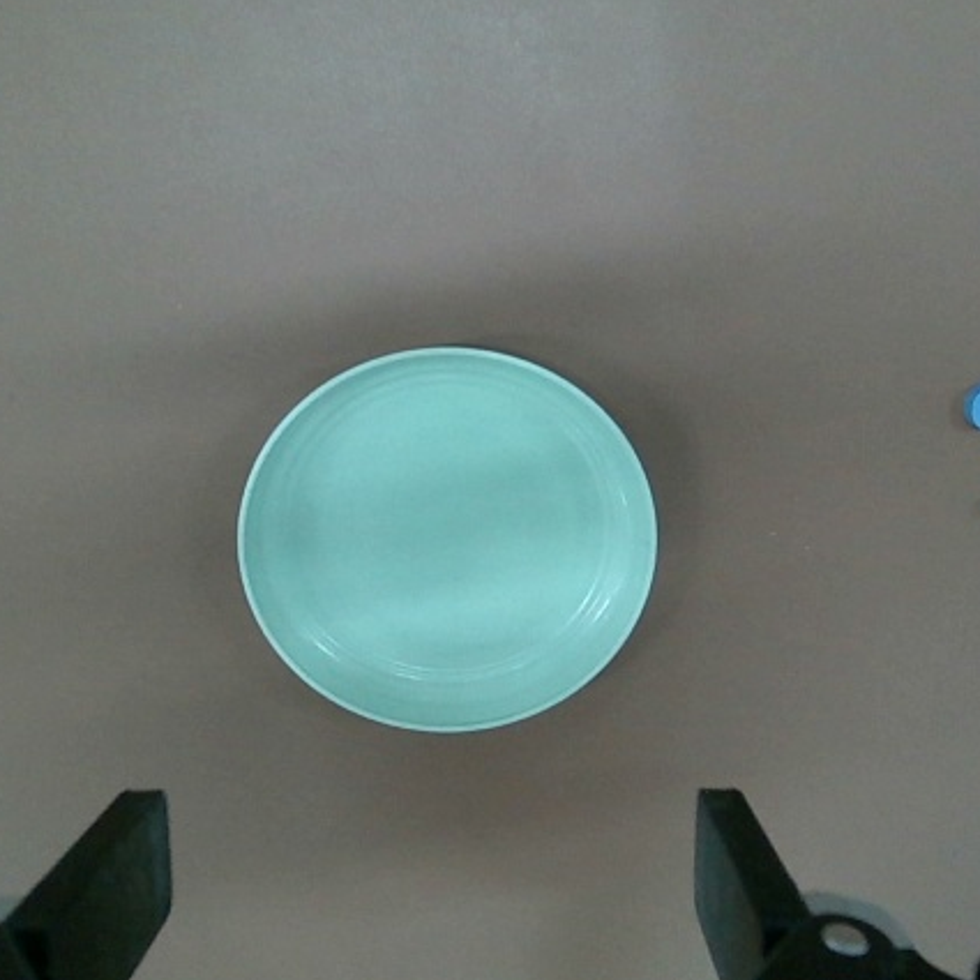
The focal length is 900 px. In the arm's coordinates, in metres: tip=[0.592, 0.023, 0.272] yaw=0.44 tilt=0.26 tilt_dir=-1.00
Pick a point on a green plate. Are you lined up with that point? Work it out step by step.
Green plate: at (450, 536)
Where the gripper would land: (446, 406)
Gap right in the image ≈ 0.000 m
Gap up in the image ≈ -0.066 m
Image right, in the arm's axes = (cos(yaw), sin(yaw)) = (cos(0.44), sin(0.44)) = (0.905, 0.426)
Image up, in the arm's axes = (-sin(yaw), cos(yaw)) = (-0.426, 0.905)
Move = gap right × image right + gap up × image up = 0.000 × (0.905, 0.426) + (-0.066) × (-0.426, 0.905) = (0.028, -0.060) m
Goal = tip + move = (0.592, 0.023) + (0.028, -0.060) = (0.620, -0.037) m
Length of the move = √(0.028² + (-0.060)²) = 0.066 m
Lined up (within 0.02 m)? 0.066 ≥ 0.02, so no
